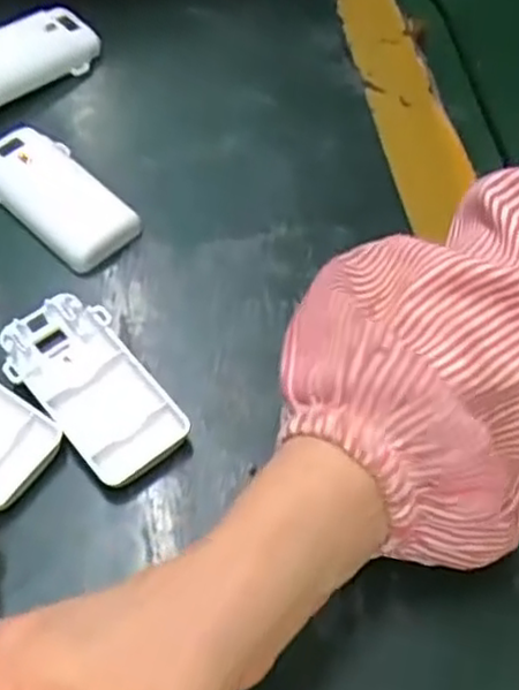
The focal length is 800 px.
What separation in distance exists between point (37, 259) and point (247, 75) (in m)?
0.175

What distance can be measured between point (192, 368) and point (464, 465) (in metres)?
0.160

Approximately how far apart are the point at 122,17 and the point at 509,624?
41.1 centimetres

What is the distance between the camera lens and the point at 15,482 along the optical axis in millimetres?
332

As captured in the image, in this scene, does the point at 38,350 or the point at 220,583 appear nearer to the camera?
the point at 220,583

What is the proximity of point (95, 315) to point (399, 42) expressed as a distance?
0.278 metres

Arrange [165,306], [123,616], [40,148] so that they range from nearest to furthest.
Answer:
[123,616] < [165,306] < [40,148]

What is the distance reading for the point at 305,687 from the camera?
0.304 m

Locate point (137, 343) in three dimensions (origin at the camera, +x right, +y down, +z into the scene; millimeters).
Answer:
(-58, 0, 381)

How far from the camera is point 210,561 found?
230mm

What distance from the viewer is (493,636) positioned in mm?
317

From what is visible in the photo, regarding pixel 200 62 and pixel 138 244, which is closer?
pixel 138 244

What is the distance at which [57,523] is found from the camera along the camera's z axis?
332 millimetres

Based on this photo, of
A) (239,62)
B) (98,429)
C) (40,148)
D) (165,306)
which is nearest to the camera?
(98,429)

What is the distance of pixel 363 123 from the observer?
47.0cm

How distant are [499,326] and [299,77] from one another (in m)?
0.269

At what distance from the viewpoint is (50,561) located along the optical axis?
0.325 m

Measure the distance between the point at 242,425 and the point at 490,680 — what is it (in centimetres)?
14.6

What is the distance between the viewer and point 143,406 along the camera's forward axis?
0.351 m

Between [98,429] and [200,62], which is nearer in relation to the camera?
[98,429]

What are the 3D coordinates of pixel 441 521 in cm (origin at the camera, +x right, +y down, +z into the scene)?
(6.1, 5.9, 26.5)

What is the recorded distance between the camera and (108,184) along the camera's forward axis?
43.3 centimetres

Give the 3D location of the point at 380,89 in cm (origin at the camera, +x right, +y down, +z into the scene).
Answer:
(7.2, -15.4, 48.4)
